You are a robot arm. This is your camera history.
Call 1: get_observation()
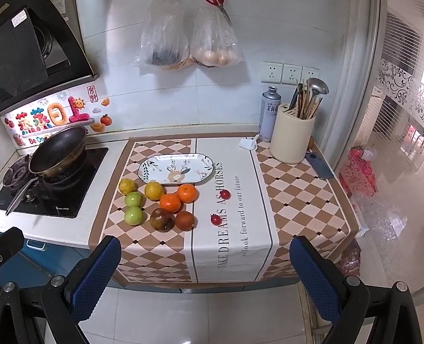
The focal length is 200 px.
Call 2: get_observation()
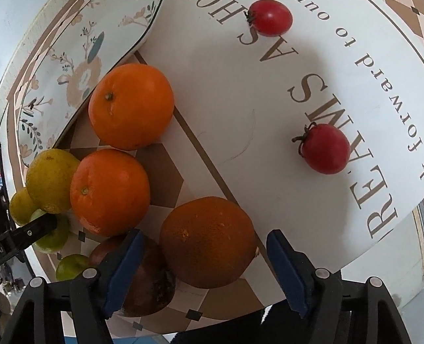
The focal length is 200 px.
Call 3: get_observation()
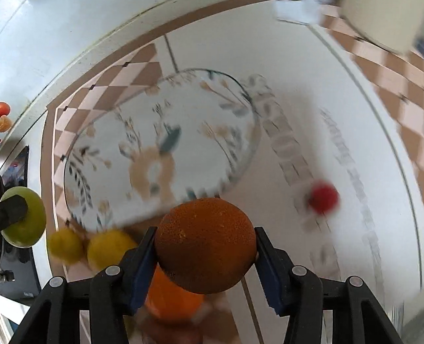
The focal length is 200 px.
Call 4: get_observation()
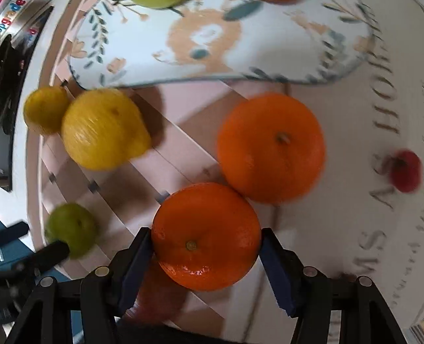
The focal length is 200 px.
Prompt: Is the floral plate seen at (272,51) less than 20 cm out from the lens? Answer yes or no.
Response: Yes

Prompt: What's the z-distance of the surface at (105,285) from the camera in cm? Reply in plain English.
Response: About 5.9 cm.

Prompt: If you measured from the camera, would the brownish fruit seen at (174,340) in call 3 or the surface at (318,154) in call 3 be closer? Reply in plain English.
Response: That's the brownish fruit seen at (174,340) in call 3.

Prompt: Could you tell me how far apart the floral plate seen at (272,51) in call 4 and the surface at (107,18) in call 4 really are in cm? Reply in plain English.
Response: Straight line: 18.5 cm.

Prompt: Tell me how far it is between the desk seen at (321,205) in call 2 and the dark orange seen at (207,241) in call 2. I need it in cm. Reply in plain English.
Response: ~8.2 cm

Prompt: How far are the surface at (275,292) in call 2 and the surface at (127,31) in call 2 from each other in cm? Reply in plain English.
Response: That's roughly 26.8 cm.

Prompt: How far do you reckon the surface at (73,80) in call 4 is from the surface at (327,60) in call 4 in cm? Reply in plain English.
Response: It comes to 25.9 cm.

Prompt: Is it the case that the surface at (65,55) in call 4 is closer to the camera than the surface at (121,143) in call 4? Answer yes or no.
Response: No

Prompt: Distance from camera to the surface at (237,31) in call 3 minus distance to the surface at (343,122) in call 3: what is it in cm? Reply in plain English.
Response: It's 6.6 cm farther away.

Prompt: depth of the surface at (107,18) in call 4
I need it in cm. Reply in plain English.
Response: About 15.7 cm.

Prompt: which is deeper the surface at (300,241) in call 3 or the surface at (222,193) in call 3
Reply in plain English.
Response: It would be the surface at (222,193) in call 3.

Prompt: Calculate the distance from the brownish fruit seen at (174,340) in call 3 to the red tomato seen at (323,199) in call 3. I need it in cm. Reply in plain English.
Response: Roughly 19.5 cm.

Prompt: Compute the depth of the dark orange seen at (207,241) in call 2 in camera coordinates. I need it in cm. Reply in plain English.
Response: Its depth is about 8.9 cm.

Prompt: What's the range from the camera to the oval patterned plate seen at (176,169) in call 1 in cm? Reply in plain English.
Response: 75.6 cm, roughly.

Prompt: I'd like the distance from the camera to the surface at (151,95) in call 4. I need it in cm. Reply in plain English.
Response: The depth is 15.8 cm.

